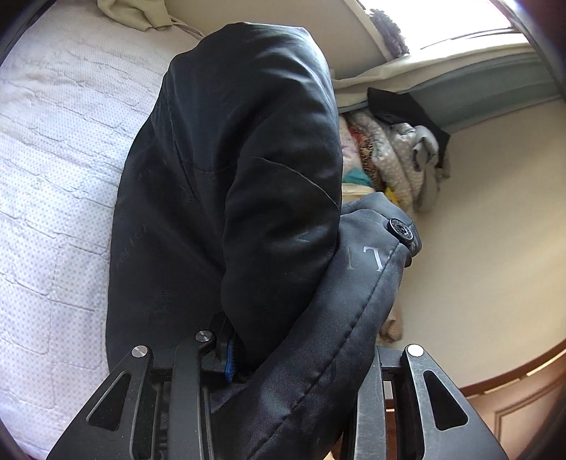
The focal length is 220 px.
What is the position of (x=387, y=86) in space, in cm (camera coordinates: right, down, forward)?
(40.8, -57.4, 58.5)

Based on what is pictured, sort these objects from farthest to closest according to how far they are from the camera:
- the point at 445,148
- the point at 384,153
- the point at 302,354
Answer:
the point at 445,148 > the point at 384,153 > the point at 302,354

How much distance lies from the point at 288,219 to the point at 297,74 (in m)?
0.069

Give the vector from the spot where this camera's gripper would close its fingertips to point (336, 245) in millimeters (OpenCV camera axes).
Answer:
(26, -32, -39)

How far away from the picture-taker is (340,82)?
62.3 centimetres

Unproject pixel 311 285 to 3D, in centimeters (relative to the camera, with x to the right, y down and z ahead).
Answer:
(1.3, 1.7, 8.3)

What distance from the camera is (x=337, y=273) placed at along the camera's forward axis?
3.17 inches

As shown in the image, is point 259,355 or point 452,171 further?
point 452,171

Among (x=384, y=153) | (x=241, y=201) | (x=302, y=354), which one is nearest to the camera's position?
(x=302, y=354)

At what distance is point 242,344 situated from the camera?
0.082 meters

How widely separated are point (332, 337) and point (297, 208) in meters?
0.048

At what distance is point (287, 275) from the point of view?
80 mm

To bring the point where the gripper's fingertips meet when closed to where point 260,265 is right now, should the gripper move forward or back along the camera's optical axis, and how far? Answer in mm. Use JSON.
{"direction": "back", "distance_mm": 51}

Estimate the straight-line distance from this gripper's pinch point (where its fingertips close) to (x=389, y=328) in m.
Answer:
0.715

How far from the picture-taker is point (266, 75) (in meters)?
0.076

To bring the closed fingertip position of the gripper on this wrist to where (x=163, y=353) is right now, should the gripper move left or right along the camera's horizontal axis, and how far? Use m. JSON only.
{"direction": "left", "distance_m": 0.046}

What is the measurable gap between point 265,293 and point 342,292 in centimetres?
2.9

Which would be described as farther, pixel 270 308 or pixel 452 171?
pixel 452 171

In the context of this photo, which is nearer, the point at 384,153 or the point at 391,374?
the point at 391,374

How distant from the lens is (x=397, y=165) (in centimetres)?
62.2

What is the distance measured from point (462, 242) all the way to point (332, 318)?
1.031 meters

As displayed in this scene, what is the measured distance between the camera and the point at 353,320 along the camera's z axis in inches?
2.67

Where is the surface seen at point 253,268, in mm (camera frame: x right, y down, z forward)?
(-9, 10, 80)

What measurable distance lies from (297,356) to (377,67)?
92.1cm

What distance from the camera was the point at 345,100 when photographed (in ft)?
2.134

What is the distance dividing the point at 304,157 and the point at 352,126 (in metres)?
0.792

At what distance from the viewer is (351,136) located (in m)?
0.689
